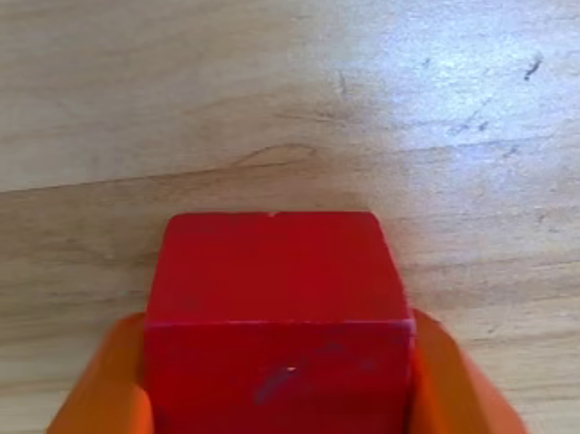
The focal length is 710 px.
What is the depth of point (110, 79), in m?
0.126
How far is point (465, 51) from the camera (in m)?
0.121
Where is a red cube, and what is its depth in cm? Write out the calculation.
Pixel: (273, 354)
Edges: (144, 363), (415, 363)
Size in pixels = 415 − 144 = 271 px
True size ≈ 4.1 cm
Distance = focal length × true size ÷ size in pixels = 710 × 4.1 ÷ 271 = 10.7 cm
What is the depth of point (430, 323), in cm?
12.7
